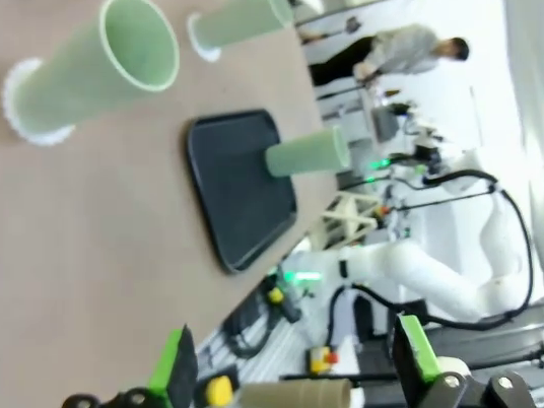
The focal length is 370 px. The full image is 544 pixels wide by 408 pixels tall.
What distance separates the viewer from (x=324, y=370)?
1159mm

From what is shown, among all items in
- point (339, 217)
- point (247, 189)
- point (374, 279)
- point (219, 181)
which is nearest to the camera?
point (219, 181)

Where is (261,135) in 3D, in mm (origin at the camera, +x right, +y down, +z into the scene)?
(-23, -148, 781)

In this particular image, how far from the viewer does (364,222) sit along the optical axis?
7.566 ft

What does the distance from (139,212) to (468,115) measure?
10.675 ft

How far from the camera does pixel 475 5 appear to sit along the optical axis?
2457 mm

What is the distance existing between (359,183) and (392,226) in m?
0.424

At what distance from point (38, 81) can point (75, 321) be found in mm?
239

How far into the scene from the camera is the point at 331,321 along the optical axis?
1.186 m

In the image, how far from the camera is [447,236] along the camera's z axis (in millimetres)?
2490

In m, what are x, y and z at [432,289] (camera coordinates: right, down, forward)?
(0.470, 0.247, 0.982)

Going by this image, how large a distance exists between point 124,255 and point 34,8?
0.315 metres

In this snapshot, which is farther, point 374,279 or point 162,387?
point 374,279

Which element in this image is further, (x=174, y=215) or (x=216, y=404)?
(x=216, y=404)

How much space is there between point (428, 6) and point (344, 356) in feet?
9.209

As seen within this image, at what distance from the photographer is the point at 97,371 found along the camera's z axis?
13.34 inches

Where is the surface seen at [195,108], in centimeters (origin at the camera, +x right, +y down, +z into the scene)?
(-12.6, -15.9, 58.4)

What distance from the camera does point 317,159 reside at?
72.4cm

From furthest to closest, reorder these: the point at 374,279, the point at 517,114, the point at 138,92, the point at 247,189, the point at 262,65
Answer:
the point at 517,114, the point at 374,279, the point at 262,65, the point at 247,189, the point at 138,92

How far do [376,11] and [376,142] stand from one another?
1.294 metres

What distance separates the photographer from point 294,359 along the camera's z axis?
43.20 inches

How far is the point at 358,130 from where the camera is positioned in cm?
308.2
